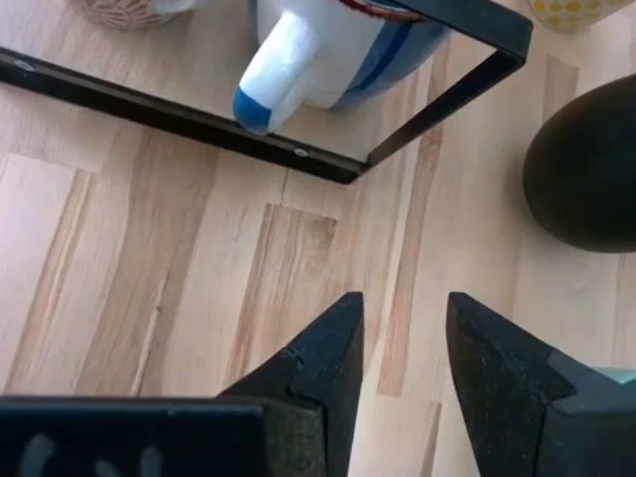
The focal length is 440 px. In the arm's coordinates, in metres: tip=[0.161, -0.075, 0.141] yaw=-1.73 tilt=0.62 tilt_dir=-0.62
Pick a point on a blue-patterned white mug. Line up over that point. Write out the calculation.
Blue-patterned white mug: at (345, 42)
Where the gripper would land: (309, 320)
Offset right in the picture ≈ -0.013 m, after correcting for the viewing angle (in raw pixels, the point is right of the landing spot)
Offset up in the picture ≈ 0.087 m
Picture right, in the arm's axes = (cos(yaw), sin(yaw)) = (cos(-1.73), sin(-1.73)) = (-0.159, -0.987)
Picture up, in the arm's axes = (-sin(yaw), cos(yaw)) = (0.987, -0.159)
Move = offset right × picture right + offset up × picture up = -0.013 × (-0.159, -0.987) + 0.087 × (0.987, -0.159) = (0.088, -0.001) m
New position = tip + move = (0.161, -0.075) + (0.088, -0.001) = (0.249, -0.076) m
Distance to move = √(0.088² + (-0.001)²) = 0.088 m
Lined up before moving (within 0.02 m)? 0.088 ≥ 0.02, so no
